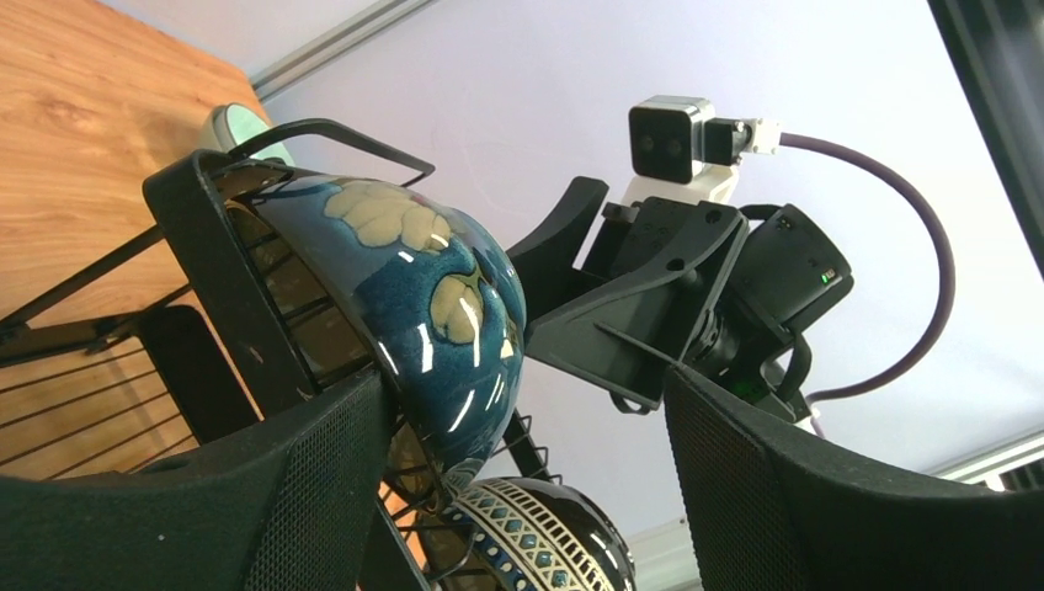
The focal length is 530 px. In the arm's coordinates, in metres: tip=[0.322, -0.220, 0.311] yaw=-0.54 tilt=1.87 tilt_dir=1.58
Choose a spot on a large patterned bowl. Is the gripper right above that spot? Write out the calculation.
Large patterned bowl: pixel (404, 259)
Going straight down, the gripper lands at: (489, 387)
Gap right in the image ≈ -0.043 m
Gap up in the image ≈ -0.001 m
Image right, in the arm's axes = (cos(yaw), sin(yaw)) = (cos(-0.54), sin(-0.54)) = (0.858, -0.514)
Image up, in the arm's axes = (-sin(yaw), cos(yaw)) = (0.514, 0.858)
Move = gap right * image right + gap up * image up = -0.043 * (0.858, -0.514) + (-0.001) * (0.514, 0.858) = (-0.037, 0.021) m
Target = tip + move = (0.322, -0.220) + (-0.037, 0.021) = (0.285, -0.199) m
Distance to move = sqrt((-0.037)^2 + 0.021^2) = 0.043 m
Lined up (within 0.02 m)? 0.043 >= 0.02, so no
